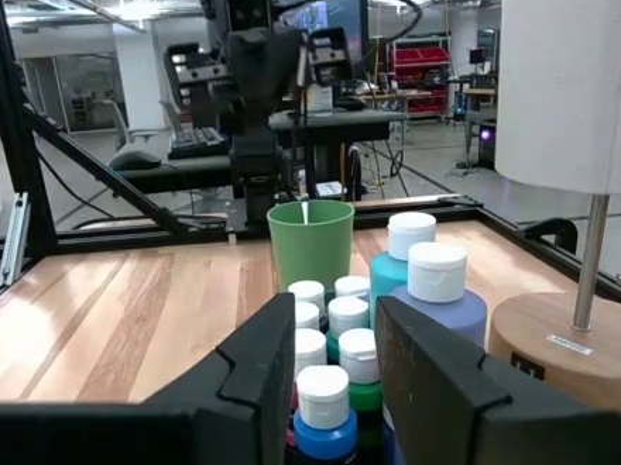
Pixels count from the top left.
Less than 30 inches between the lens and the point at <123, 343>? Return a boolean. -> true
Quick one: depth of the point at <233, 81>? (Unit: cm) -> roughly 43.2 centimetres
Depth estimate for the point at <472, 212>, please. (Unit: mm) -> roughly 816 millimetres
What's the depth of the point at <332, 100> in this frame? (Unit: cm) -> roughly 143.8 centimetres
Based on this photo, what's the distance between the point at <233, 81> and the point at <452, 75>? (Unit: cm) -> roughly 518.9 centimetres
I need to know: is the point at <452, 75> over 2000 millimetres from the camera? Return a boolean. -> true
